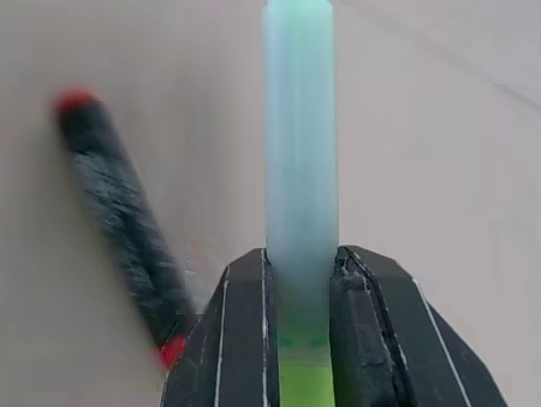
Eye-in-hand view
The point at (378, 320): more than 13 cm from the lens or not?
no
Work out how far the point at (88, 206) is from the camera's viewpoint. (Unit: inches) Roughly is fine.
7 in.
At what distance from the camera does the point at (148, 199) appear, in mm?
It's 178 mm away.
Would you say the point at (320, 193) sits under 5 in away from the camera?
yes
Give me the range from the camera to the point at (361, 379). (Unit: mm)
The camera is 60 mm from the point at (361, 379).
